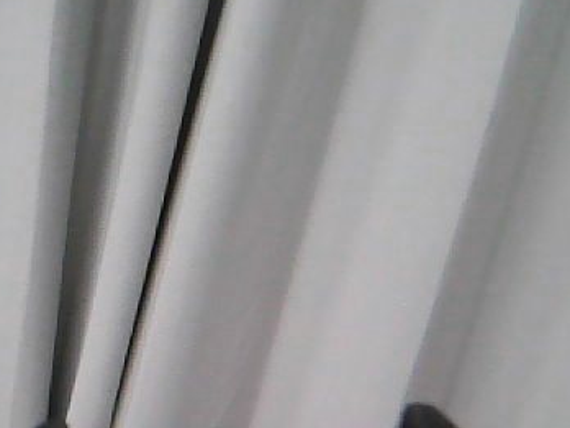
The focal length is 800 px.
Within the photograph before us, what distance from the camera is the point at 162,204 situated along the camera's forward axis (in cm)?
63.0

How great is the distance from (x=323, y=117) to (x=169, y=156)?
0.13 metres

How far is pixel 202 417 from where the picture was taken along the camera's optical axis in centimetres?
69.2

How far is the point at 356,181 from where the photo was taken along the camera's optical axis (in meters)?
0.65

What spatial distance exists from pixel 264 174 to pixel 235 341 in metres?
0.15

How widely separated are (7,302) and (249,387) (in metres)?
0.22

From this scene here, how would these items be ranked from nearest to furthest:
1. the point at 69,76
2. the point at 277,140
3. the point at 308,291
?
the point at 69,76 < the point at 277,140 < the point at 308,291

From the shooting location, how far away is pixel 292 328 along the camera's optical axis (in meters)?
0.69

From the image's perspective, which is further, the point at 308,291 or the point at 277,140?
the point at 308,291

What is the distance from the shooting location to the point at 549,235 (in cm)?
67.0

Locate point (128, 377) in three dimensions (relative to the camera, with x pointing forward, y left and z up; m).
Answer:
(0.658, 0.130, -0.136)

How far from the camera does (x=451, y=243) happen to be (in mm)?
631

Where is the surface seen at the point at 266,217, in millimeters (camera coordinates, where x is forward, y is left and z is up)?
(653, 15, -3)

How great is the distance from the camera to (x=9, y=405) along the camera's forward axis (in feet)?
2.12

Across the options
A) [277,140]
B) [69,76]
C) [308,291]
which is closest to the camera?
[69,76]

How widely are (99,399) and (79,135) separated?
217 millimetres

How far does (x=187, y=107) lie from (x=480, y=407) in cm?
36.4

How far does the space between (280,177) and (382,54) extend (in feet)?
0.40

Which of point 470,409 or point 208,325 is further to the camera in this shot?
point 470,409

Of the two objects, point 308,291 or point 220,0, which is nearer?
point 220,0

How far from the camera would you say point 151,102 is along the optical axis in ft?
1.94

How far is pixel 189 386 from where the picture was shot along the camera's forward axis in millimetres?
670

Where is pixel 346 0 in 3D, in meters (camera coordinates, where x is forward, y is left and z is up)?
(0.618, -0.045, 0.159)
